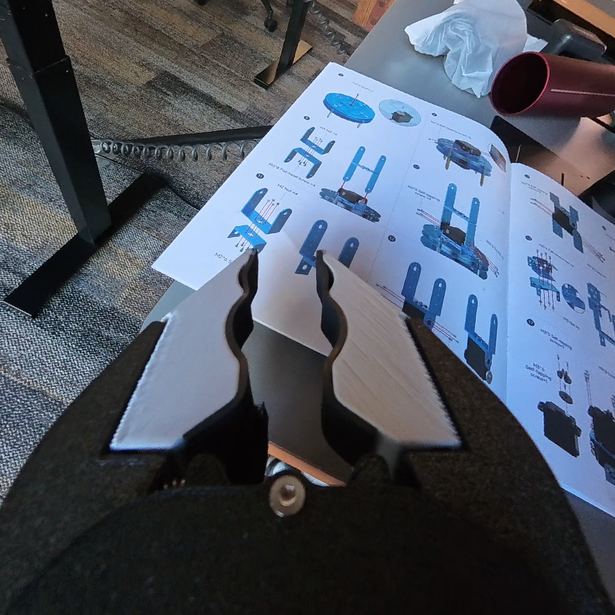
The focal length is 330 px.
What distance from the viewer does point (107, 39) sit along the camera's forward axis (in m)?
1.267

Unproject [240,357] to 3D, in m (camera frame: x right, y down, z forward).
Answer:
(-0.017, 0.012, 0.083)

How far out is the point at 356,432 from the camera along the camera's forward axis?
0.072 metres

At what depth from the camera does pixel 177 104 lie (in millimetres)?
1250

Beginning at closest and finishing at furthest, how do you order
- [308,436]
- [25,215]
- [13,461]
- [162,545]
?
[162,545], [308,436], [13,461], [25,215]

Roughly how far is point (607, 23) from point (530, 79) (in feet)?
3.111

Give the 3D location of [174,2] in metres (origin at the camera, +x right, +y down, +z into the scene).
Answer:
(-0.691, -1.574, 1.531)

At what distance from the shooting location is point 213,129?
1260 mm

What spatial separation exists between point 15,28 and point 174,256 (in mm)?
572

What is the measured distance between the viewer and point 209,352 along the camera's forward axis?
0.271 feet

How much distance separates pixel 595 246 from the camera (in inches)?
12.19

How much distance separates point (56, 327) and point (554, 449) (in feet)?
3.230

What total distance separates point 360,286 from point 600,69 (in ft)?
1.660

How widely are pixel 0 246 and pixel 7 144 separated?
0.378 metres

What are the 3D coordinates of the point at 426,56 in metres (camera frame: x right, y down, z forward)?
(0.143, -0.305, 0.380)

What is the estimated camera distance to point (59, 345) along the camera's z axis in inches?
30.96

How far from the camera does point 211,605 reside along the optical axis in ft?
0.142

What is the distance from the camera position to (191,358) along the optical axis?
0.081 m

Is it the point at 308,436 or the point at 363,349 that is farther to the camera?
the point at 308,436

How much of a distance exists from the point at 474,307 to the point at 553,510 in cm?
16.9

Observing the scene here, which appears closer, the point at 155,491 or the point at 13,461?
the point at 155,491

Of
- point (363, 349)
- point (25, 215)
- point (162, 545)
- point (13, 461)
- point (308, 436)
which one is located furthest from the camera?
point (25, 215)

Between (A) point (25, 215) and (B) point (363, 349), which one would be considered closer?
(B) point (363, 349)
